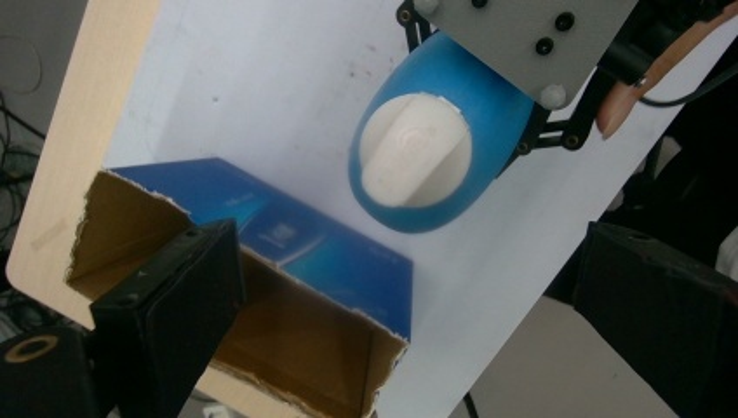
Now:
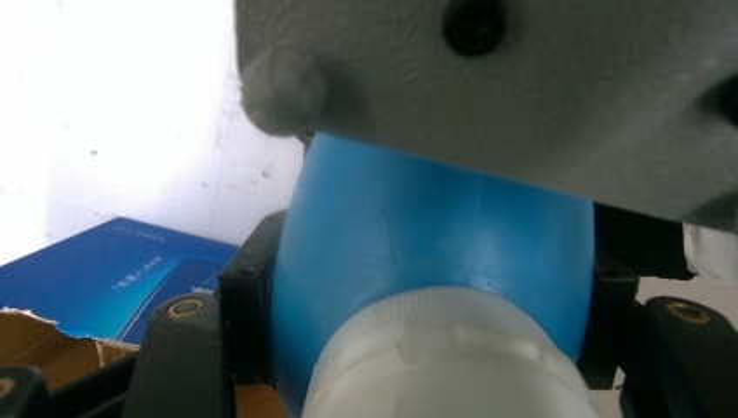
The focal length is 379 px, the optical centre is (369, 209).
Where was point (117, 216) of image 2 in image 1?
[216, 156]
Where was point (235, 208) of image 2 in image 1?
[317, 173]
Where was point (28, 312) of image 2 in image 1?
[170, 200]
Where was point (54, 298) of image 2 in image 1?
[184, 196]
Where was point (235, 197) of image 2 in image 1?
[320, 164]
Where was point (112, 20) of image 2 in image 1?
out of view
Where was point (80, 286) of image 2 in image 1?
[200, 195]
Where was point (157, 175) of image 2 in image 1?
[260, 129]
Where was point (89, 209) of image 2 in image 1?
[195, 145]
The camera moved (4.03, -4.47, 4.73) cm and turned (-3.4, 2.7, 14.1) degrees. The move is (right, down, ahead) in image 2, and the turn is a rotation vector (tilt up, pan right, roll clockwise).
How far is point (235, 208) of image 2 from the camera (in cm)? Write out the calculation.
Match in image 1: (317, 173)
Lens distortion: small
With the camera's turn undone = (317, 173) rotated by (3.4, -2.7, -14.1) degrees = (288, 166)
Shift in x = 288 - 235 = 53 px
Pixels from centre = 288 - 369 = -81 px
Depth = (focal length × move right - pixels from centre × move ahead) / shift = (379 × 4.03 - (-81) × 4.73) / 53 = (1527.37 - (-383.13)) / 53 = 1910.5 / 53 = 36.0 cm
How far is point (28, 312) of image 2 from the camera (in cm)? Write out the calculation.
Match in image 1: (170, 200)
Lens distortion: small
With the camera's turn undone = (170, 200) rotated by (3.4, -2.7, -14.1) degrees = (148, 229)
Shift in x = 148 - 28 = 120 px
Pixels from centre = 148 - 369 = -221 px
Depth = (focal length × move right - pixels from centre × move ahead) / shift = (379 × 4.03 - (-221) × 4.73) / 120 = (1527.37 - (-1045.33)) / 120 = 2572.7 / 120 = 21.4 cm
